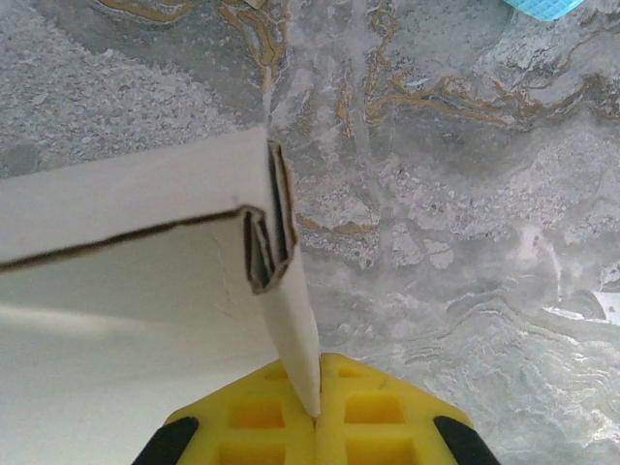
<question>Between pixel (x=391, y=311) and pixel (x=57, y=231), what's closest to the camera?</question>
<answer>Pixel (x=57, y=231)</answer>
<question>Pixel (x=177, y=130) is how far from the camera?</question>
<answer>5.8 in</answer>
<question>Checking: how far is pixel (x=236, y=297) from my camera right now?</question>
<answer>5.2 in</answer>
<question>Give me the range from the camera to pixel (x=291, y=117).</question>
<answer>6.1 in</answer>
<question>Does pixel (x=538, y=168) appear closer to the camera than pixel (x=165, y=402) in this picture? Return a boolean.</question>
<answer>False</answer>
